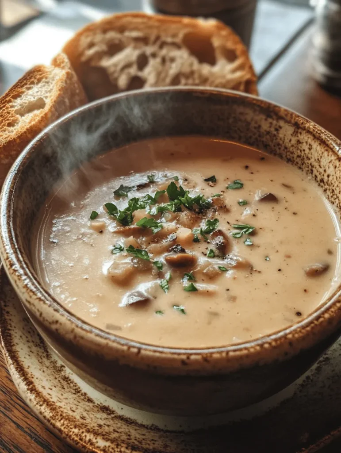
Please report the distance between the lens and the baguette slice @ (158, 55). 43.1 centimetres
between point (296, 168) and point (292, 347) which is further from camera point (296, 168)
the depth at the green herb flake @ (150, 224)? 31.9 centimetres
